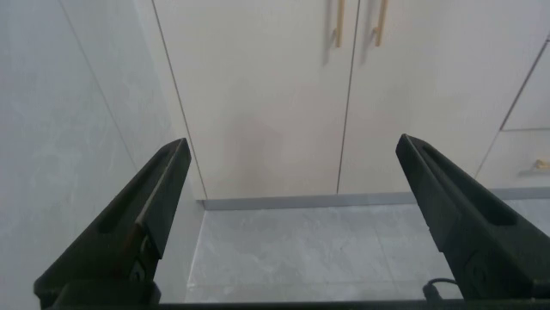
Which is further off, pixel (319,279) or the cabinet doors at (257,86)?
pixel (319,279)
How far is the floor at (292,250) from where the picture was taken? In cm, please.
80.1 cm
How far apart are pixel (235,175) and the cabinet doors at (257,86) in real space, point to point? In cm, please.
25.1 cm
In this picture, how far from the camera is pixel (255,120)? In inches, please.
25.2 in
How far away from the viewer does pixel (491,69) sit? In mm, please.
582 mm
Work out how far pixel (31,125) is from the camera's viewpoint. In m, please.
0.309 m
